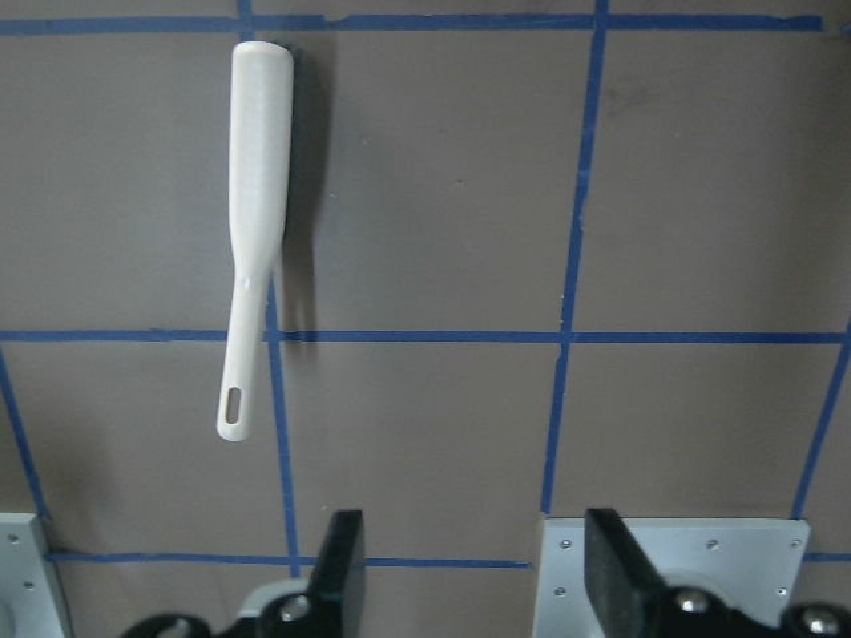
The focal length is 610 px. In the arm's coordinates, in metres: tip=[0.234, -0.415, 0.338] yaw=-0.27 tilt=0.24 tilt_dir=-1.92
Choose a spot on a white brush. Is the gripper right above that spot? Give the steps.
White brush: pixel (261, 80)
Spot straight below the gripper: (451, 248)
Offset right in the picture ≈ -0.121 m
Offset up in the picture ≈ 0.123 m
Picture right, in the arm's axes = (cos(yaw), sin(yaw)) = (cos(-0.27), sin(-0.27)) = (0.964, -0.267)
Picture up, in the arm's axes = (-sin(yaw), cos(yaw)) = (0.267, 0.964)
Move = offset right × picture right + offset up × picture up = -0.121 × (0.964, -0.267) + 0.123 × (0.267, 0.964) = (-0.084, 0.151) m
Goal = tip + move = (0.234, -0.415) + (-0.084, 0.151) = (0.150, -0.264) m
Distance to move = √((-0.084)² + 0.151²) = 0.173 m
Lined up (within 0.02 m)? 0.173 ≥ 0.02, so no
